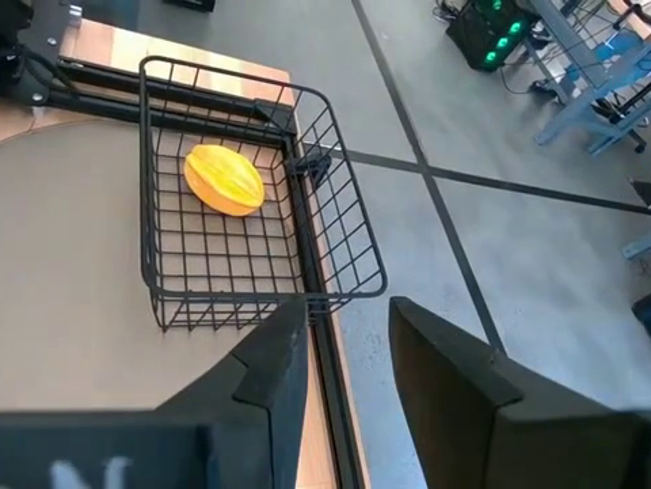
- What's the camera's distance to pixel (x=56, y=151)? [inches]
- 19.0 in
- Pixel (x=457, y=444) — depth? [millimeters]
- 71 mm
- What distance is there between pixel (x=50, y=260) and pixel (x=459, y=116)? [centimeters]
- 270.1 cm
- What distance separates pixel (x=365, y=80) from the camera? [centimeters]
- 251.5 cm
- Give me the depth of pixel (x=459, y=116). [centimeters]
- 274.8 cm
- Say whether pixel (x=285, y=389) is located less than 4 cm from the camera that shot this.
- No
